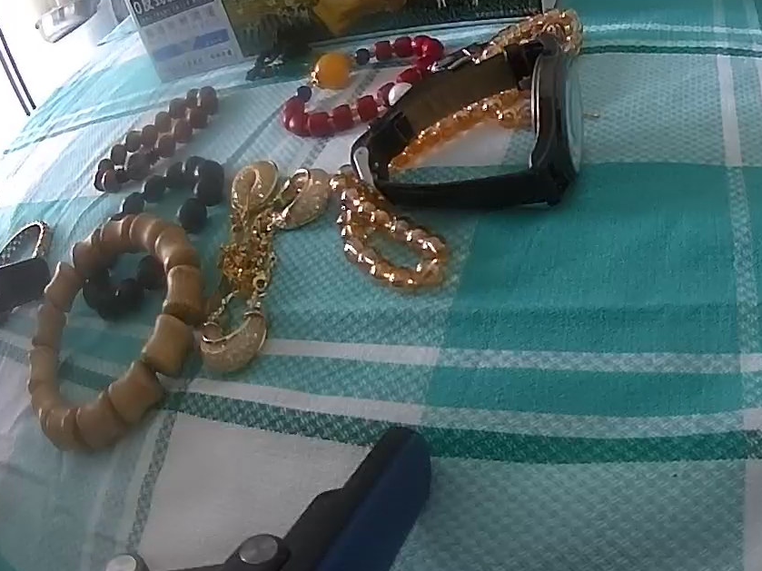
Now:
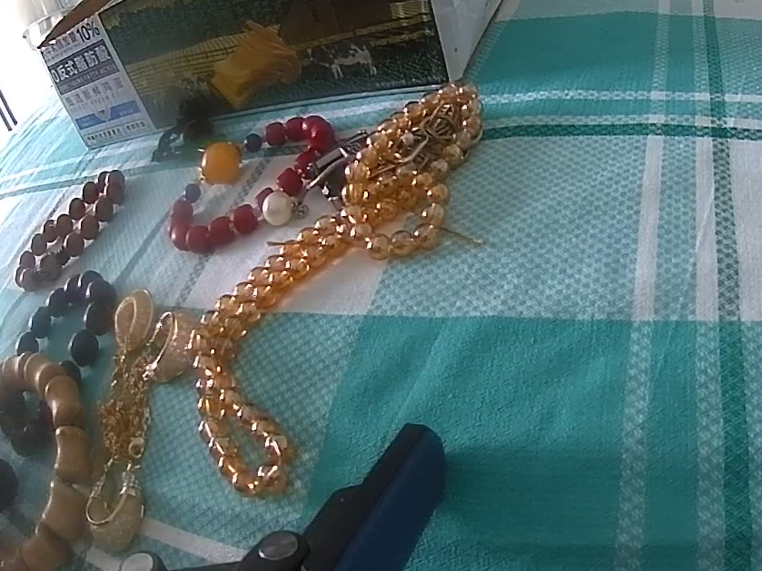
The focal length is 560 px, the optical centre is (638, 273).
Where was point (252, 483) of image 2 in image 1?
[410, 278]
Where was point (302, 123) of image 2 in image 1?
[411, 41]
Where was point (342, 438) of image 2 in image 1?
[491, 244]
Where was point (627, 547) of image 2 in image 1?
[745, 305]
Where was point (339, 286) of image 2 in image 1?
[471, 147]
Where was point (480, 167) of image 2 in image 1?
[584, 70]
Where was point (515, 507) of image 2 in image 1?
[652, 281]
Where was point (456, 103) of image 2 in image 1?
[560, 23]
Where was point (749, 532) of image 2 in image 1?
out of view
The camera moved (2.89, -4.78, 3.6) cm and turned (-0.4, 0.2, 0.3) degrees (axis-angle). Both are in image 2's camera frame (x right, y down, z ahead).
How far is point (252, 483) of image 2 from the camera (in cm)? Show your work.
In image 1: (410, 278)
Lens distortion: too large to triangulate
Depth ≈ 10.3 cm
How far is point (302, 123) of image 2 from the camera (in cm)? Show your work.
In image 1: (411, 41)
Lens distortion: too large to triangulate
Depth ≈ 19.2 cm
